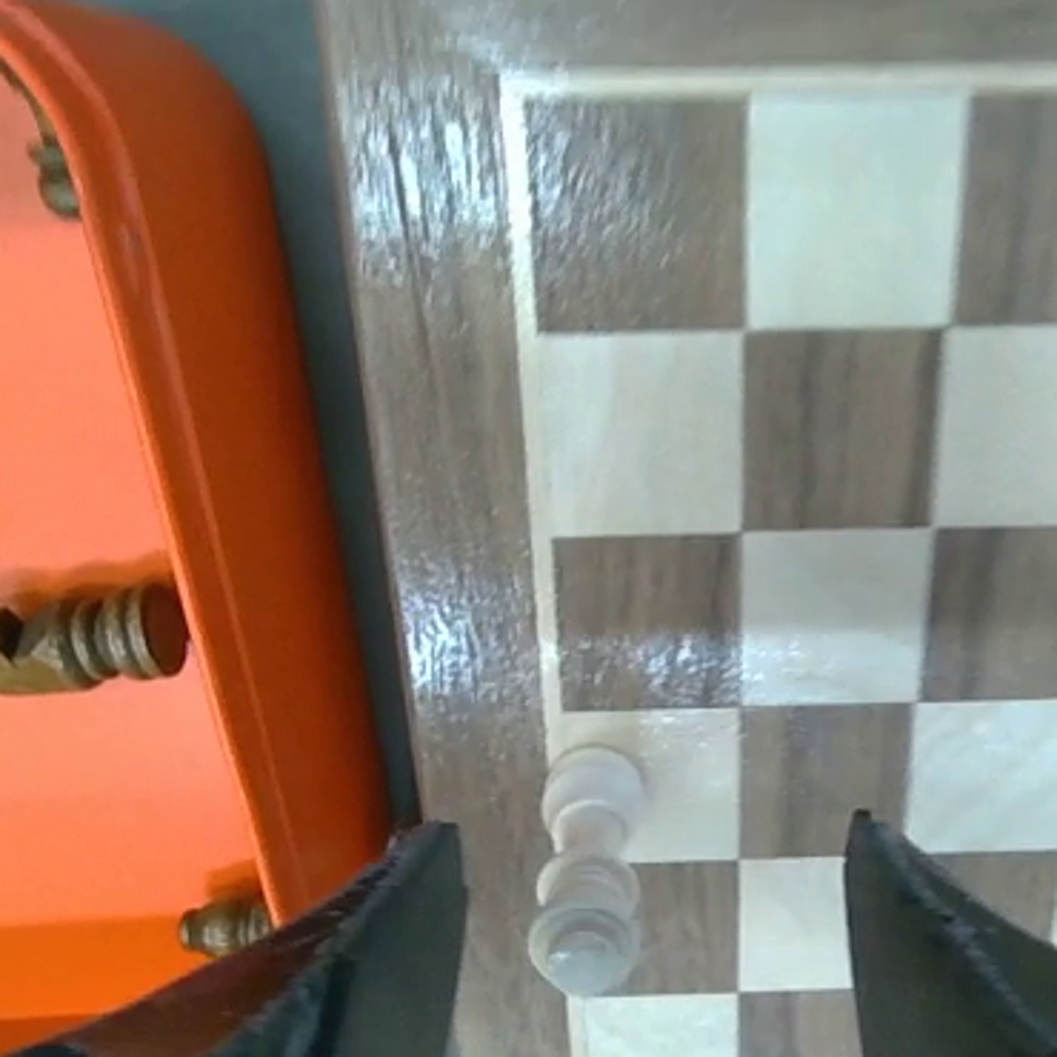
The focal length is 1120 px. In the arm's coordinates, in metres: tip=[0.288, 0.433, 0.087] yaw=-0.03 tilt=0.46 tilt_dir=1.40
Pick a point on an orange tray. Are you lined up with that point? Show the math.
Orange tray: pixel (61, 401)
Going straight down, the gripper lands at: (642, 706)
Gap right in the image ≈ -0.094 m
Gap up in the image ≈ 0.047 m
Image right, in the arm's axes = (cos(yaw), sin(yaw)) = (cos(-0.03), sin(-0.03)) = (1.000, -0.030)
Image up, in the arm's axes = (-sin(yaw), cos(yaw)) = (0.030, 1.000)
Move = gap right · image right + gap up · image up = -0.094 · (1.000, -0.030) + 0.047 · (0.030, 1.000) = (-0.093, 0.050) m
Goal = tip + move = (0.288, 0.433) + (-0.093, 0.050) = (0.195, 0.483) m
Distance to move = √((-0.093)² + 0.050²) = 0.106 m
Lined up (within 0.02 m)? 0.106 ≥ 0.02, so no
